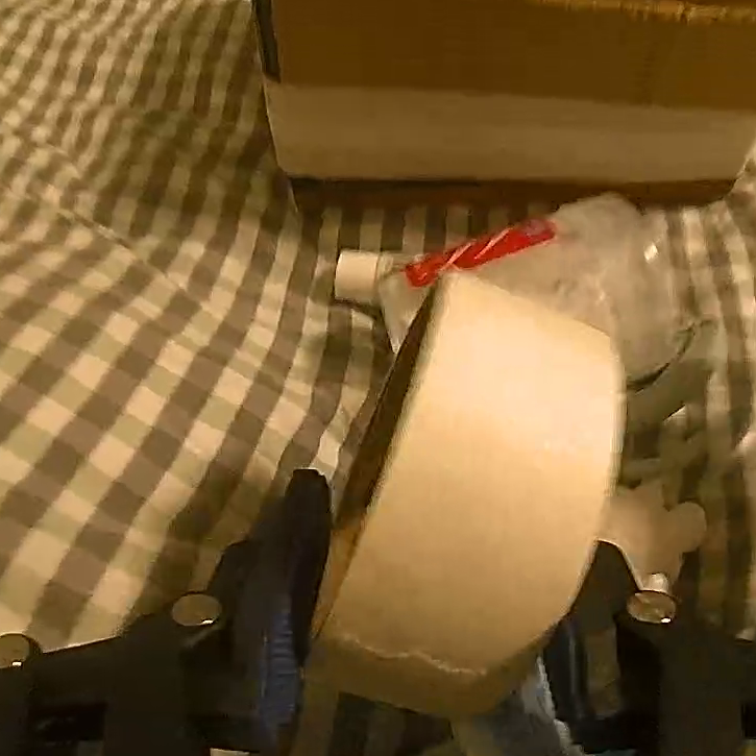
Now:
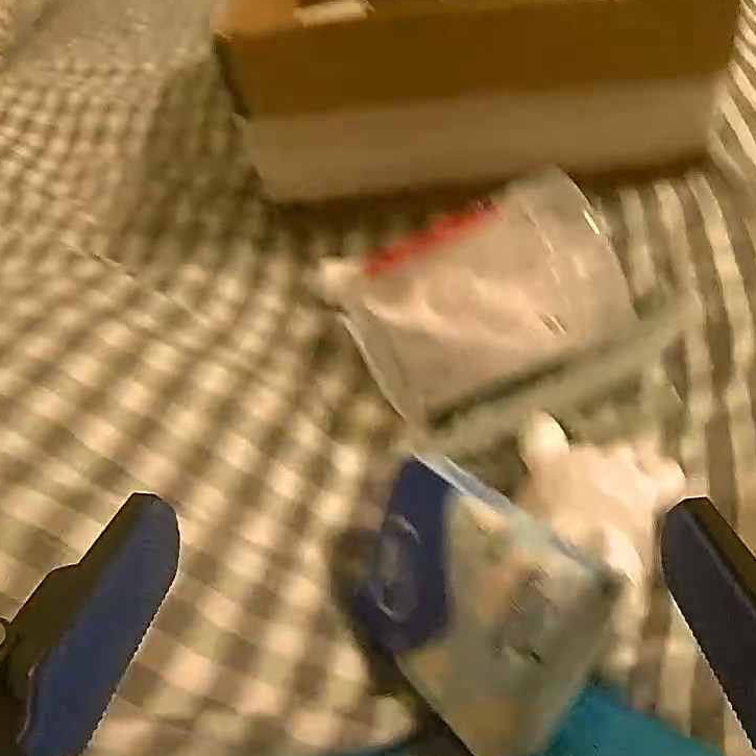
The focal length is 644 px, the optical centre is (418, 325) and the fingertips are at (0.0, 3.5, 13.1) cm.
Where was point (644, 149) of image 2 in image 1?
[679, 174]
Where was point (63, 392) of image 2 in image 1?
[55, 392]
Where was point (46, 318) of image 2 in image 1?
[32, 295]
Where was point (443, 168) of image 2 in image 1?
[473, 163]
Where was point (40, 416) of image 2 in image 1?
[30, 422]
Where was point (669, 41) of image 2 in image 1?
[728, 71]
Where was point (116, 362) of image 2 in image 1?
[113, 356]
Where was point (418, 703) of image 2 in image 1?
[461, 752]
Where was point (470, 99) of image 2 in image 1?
[512, 96]
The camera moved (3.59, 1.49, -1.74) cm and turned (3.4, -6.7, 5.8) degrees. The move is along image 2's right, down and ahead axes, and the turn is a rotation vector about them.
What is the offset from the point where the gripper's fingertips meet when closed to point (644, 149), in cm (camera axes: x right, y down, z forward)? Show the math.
In image 1: (679, 174)
Lens distortion: large, but it has little effect on this depth
Corrected for the turn = (679, 174) rotated by (-3.4, 6.7, -5.8) degrees = (751, 176)
Shift in x = 751 - 644 = 107 px
Pixels from centre = 751 - 418 = 333 px
Depth = (focal length * move right - pixels from centre * move ahead) / shift = (644 * 3.59 - 333 * (-1.74)) / 107 = (2311.96 - (-579.42)) / 107 = 2891.38 / 107 = 27.0 cm
Right of the camera ≈ 10.2 cm
Down from the camera ≈ -8.0 cm
Offset = (right, down, depth) - fingertips = (10.2, -8.0, 27.0) - (0.0, 3.5, 13.1) = (10.2, -11.5, 13.9) cm
Is that point where the fingertips would close? no
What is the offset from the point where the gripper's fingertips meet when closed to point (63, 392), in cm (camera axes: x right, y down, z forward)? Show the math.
In image 1: (55, 392)
Lens distortion: too large to triangulate
Depth by eye ≈ 17.1 cm
Right of the camera ≈ -10.6 cm
Down from the camera ≈ 2.0 cm
Offset = (right, down, depth) - fingertips = (-10.6, 2.0, 17.1) - (0.0, 3.5, 13.1) = (-10.6, -1.5, 4.0) cm
Is that point where the fingertips would close? no
